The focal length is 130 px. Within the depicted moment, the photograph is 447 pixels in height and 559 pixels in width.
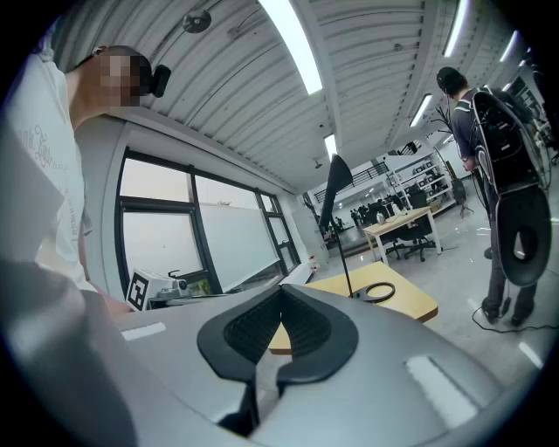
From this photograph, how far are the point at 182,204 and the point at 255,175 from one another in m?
1.730

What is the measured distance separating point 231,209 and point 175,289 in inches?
86.68

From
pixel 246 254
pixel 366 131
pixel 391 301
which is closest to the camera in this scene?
pixel 391 301

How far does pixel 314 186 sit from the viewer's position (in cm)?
456.6

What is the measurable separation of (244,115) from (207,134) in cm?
61.2

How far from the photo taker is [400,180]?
3102 mm

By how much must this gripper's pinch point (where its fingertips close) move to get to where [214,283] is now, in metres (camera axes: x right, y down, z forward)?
(-0.764, 0.682, 1.239)

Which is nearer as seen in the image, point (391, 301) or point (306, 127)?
point (391, 301)

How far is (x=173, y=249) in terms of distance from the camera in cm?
114.2

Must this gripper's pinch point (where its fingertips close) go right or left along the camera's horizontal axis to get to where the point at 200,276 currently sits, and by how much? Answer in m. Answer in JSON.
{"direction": "left", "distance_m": 0.885}

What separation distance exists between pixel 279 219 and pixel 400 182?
150.47 inches

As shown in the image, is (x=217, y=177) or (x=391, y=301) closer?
(x=391, y=301)

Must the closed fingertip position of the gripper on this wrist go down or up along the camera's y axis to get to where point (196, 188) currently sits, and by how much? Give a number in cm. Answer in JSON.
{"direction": "up", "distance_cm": 53.1}

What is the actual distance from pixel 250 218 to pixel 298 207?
7.797 feet

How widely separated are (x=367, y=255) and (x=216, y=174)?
389.0 cm

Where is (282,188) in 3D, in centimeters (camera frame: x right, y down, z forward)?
(5.0, -95.8, 387.3)

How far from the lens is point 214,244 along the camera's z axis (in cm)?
165.5

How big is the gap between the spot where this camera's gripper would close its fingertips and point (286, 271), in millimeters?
2947

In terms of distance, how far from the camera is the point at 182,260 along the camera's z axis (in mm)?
1178

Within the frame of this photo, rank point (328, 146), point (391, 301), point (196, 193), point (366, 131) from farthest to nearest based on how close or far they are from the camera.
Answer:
point (366, 131)
point (328, 146)
point (196, 193)
point (391, 301)

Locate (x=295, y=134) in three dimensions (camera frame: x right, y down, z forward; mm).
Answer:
(280, -1638, 2233)

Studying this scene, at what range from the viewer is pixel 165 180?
1.309 meters

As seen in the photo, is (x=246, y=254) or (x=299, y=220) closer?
(x=246, y=254)

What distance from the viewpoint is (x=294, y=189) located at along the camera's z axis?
475.4cm

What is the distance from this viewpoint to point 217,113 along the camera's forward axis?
1.361 metres

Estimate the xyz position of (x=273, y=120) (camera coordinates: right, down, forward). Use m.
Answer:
(-0.113, -1.583, 1.805)

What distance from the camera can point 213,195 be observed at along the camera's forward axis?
6.586 feet
